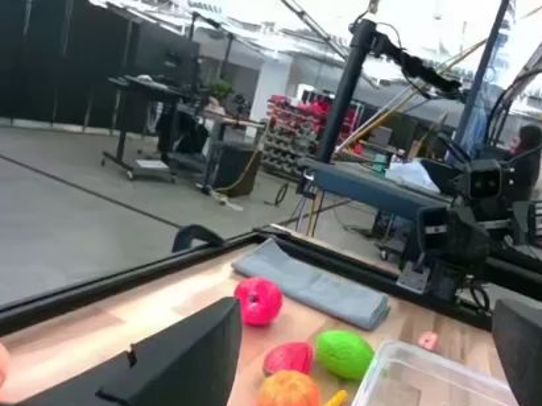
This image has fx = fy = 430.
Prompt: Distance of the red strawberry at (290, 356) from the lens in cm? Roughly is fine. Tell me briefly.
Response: Roughly 36 cm from the viewpoint.

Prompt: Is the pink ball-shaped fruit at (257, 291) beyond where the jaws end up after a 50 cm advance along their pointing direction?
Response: no

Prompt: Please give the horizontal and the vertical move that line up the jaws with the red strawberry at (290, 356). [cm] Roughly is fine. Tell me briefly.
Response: It needs 4 cm to the left and 16 cm down.

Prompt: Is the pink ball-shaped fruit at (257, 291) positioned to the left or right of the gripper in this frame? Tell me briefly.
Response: Easy: left.

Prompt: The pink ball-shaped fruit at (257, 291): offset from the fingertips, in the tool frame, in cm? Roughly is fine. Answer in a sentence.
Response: It's 9 cm to the left, 14 cm down and 30 cm forward in the gripper's frame.

